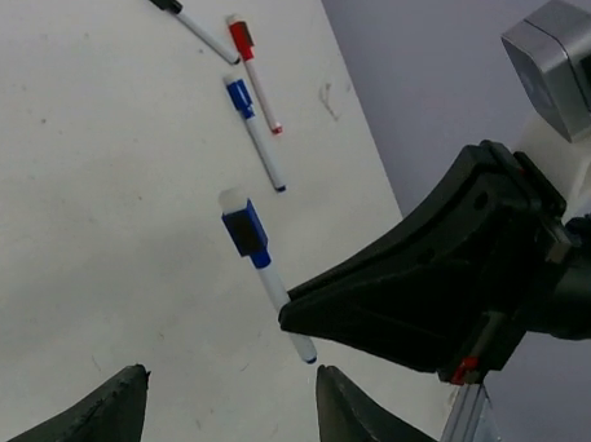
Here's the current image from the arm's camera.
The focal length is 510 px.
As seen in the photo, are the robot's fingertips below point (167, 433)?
no
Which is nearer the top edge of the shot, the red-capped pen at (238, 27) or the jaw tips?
the red-capped pen at (238, 27)
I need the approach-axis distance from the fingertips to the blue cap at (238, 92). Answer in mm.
334 millimeters
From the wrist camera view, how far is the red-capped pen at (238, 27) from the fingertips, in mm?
399 millimeters
